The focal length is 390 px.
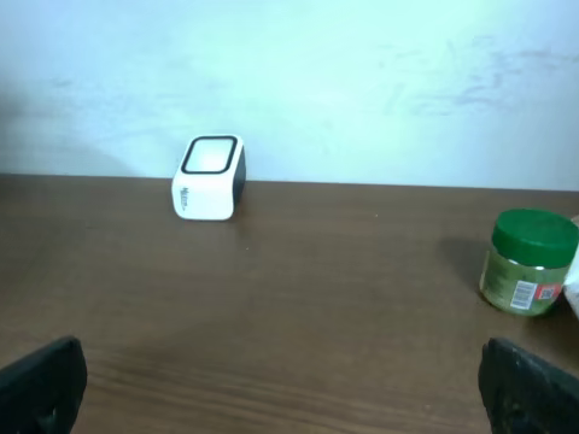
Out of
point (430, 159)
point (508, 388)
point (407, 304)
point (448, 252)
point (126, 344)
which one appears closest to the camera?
point (508, 388)

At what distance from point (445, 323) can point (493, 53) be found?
360 millimetres

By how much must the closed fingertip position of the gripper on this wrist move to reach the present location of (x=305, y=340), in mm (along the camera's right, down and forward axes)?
(18, 79, 266)

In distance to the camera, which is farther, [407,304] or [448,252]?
[448,252]

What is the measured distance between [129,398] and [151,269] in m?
0.176

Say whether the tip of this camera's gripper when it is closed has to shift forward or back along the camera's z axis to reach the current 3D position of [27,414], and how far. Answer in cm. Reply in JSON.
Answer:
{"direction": "back", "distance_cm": 2.0}

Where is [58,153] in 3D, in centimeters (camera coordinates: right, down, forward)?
(-43.7, -12.0, 72.2)

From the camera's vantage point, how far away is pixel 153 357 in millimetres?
353

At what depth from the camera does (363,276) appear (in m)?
0.434

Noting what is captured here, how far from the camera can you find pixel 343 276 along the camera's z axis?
0.436 meters

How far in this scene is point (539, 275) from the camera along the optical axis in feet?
1.116

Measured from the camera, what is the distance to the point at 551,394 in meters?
0.071

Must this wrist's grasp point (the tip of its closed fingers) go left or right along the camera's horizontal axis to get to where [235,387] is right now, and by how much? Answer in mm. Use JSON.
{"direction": "left", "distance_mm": 41}

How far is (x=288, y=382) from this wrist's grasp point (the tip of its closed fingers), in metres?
0.251

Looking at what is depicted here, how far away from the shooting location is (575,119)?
529 mm

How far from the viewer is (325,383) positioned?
321mm

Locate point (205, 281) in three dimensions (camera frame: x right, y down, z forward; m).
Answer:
(-0.095, 0.073, 0.443)

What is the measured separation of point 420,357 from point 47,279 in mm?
425

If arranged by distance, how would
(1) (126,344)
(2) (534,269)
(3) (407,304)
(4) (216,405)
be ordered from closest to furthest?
(4) (216,405) → (2) (534,269) → (1) (126,344) → (3) (407,304)

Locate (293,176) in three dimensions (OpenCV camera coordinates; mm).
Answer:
(7, -67, 653)

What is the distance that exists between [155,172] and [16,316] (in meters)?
0.352

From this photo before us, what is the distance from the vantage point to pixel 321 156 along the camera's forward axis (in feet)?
2.052

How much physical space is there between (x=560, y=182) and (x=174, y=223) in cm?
56.1

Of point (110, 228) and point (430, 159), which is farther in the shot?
point (430, 159)

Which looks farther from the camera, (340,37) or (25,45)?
(25,45)

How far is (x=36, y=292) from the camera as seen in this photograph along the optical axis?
0.440 meters

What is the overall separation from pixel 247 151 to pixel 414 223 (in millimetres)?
290
